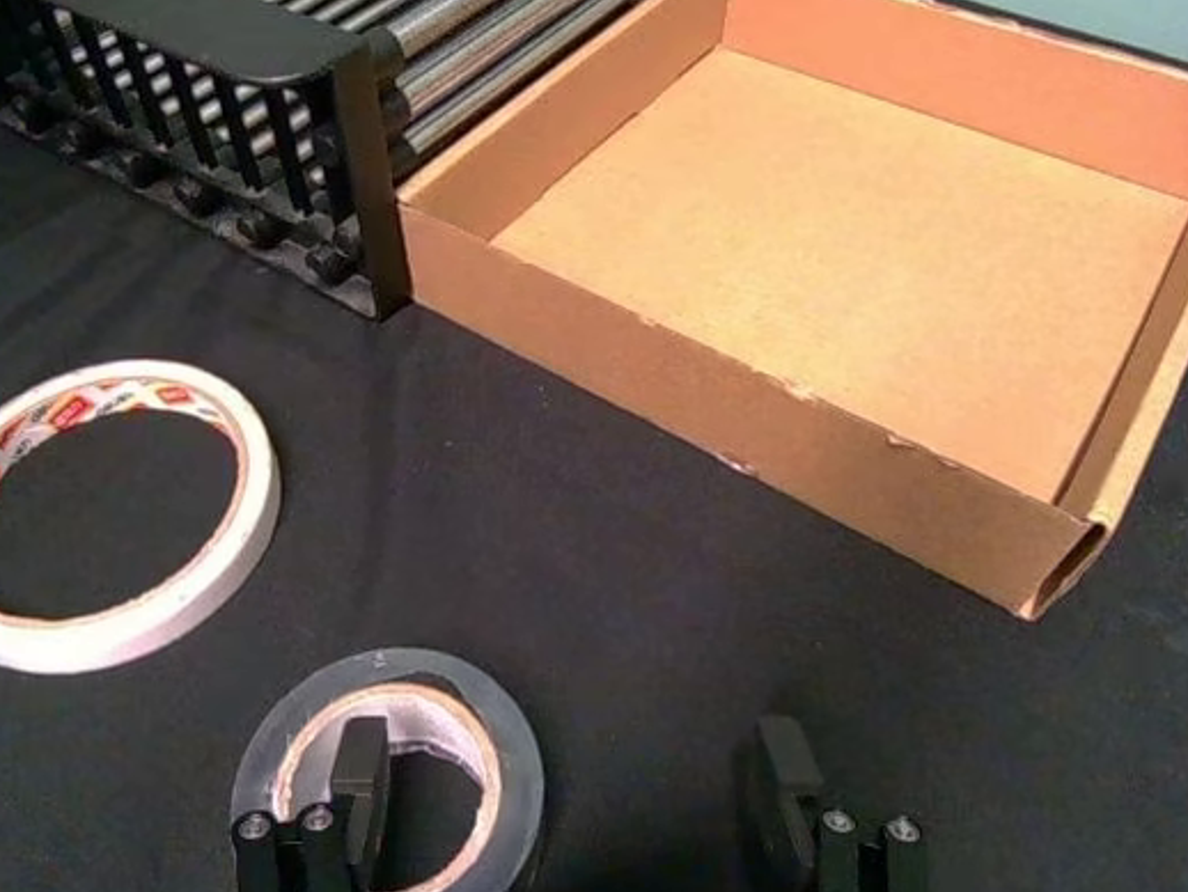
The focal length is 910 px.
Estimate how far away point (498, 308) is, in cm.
26.2
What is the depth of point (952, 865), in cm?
18.2
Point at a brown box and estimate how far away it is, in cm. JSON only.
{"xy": [893, 248], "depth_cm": 29.7}
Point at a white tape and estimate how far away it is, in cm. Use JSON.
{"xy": [118, 634], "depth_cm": 20.9}
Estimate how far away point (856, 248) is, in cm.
29.7
